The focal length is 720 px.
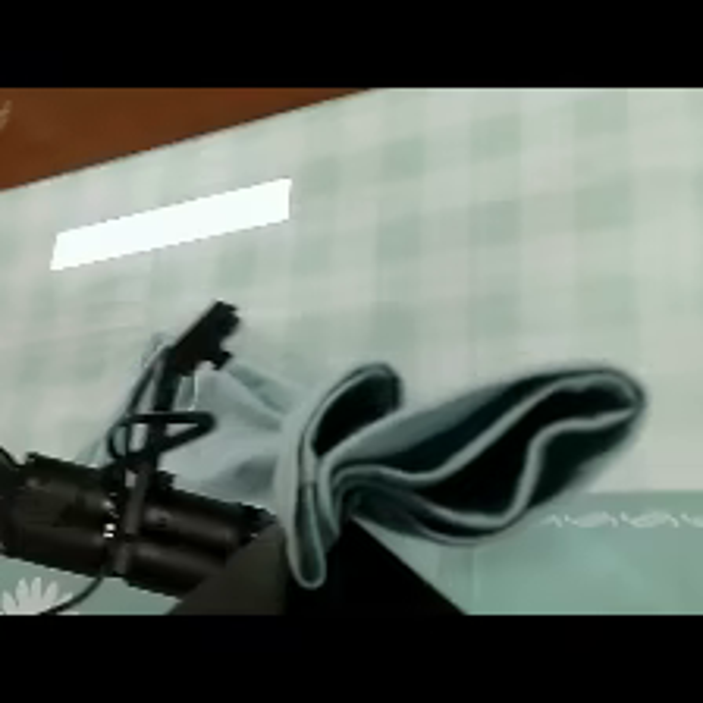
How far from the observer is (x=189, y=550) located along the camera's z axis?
0.421 m

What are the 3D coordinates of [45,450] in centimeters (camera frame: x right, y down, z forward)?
(-24.6, 5.7, 68.2)

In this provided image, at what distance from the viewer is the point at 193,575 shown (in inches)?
16.44

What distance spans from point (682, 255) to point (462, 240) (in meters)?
0.153

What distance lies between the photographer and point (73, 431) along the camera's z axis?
2.214 feet

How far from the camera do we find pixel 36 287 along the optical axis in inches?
29.92

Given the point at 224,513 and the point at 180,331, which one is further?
the point at 180,331

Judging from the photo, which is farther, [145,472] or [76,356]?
[76,356]

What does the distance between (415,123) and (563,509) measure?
1.134ft

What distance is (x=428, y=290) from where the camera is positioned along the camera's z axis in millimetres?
560

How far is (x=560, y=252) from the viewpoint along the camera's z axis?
0.524 m

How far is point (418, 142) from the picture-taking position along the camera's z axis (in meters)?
0.607

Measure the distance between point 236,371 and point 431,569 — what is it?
223 mm

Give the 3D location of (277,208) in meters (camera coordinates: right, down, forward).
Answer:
(-0.025, -0.166, 0.656)

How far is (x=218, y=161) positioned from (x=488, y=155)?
269mm

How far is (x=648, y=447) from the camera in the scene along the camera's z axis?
463 millimetres

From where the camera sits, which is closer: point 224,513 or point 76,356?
point 224,513

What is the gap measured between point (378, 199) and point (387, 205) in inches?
0.47

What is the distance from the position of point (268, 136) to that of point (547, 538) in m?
0.447

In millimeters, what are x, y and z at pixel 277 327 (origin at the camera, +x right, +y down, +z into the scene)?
(-23, -53, 609)

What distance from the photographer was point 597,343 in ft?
1.619
